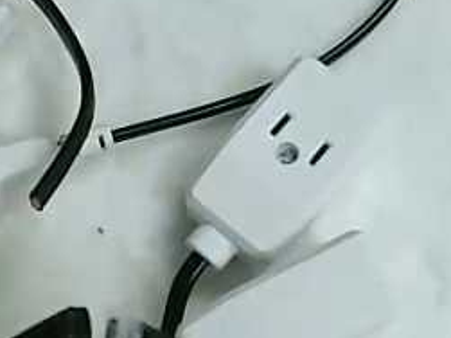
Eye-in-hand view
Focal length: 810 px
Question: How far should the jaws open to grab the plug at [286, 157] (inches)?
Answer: 1.2

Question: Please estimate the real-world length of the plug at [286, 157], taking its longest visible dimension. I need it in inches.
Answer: 2.3

